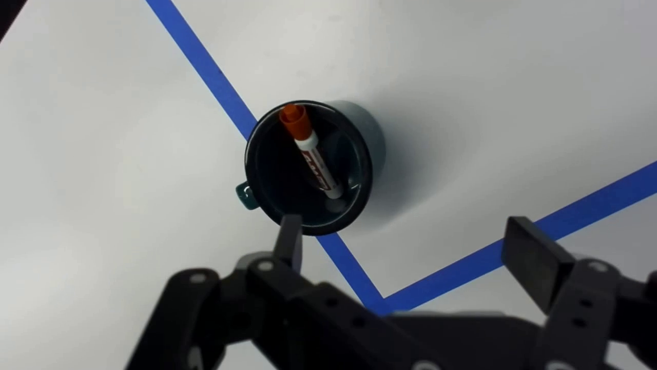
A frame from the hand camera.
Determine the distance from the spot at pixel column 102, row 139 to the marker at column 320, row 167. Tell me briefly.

Looks like 304 millimetres.

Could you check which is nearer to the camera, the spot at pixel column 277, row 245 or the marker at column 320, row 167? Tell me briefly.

Closer: the spot at pixel column 277, row 245

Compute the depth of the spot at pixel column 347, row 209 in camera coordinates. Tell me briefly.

Depth: 285 millimetres.

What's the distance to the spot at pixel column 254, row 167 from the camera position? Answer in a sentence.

It's roughly 297 millimetres from the lens.

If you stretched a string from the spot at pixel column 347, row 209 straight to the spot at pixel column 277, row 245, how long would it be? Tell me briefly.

Roughly 158 millimetres in a straight line.

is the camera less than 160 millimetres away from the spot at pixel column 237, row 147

nope

